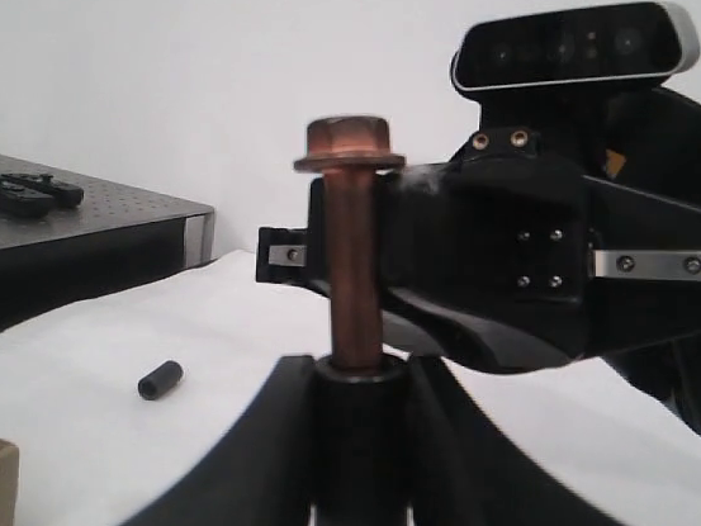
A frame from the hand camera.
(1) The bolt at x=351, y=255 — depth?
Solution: 10.6 cm
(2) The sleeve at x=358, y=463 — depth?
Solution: 10.2 cm
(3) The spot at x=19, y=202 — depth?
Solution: 64.2 cm
